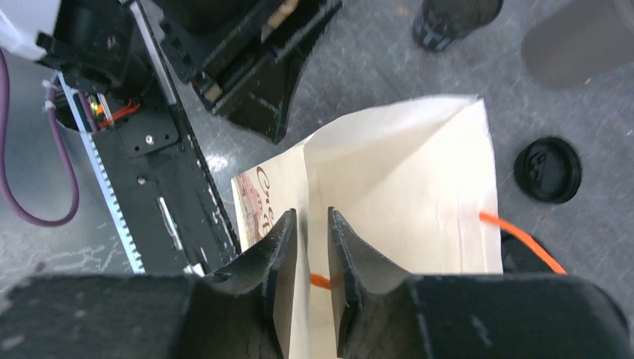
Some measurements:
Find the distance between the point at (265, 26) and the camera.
18.5 cm.
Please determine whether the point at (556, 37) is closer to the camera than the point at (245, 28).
No.
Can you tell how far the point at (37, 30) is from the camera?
26.3 cm.
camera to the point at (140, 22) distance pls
43.1 cm.
